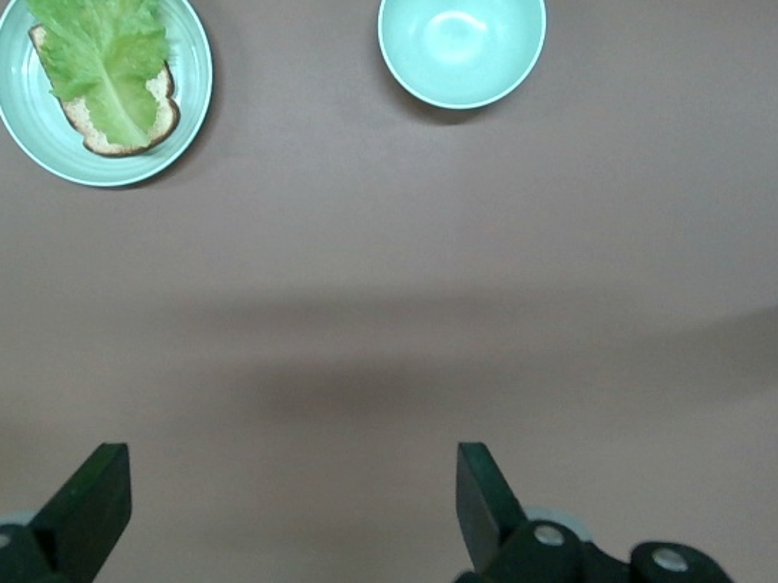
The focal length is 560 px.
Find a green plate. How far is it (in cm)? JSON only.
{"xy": [189, 32], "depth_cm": 49.3}
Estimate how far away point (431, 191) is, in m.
0.512
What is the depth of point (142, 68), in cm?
48.6
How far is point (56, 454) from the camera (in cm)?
55.2
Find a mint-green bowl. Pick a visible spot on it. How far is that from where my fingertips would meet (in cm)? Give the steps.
Where the fingertips would meet: at (294, 455), depth ≈ 16.4 cm
Mint-green bowl: at (462, 23), depth ≈ 48.4 cm
Ahead = object depth - fingertip depth = 48.4 - 16.4 = 32.0 cm
Right of the fingertips ≈ 12.6 cm
Down from the fingertips ≈ -25.6 cm
Distance = √(ahead² + right² + down²) = √(32.0² + 12.6² + (-25.6)²) = 42.9 cm
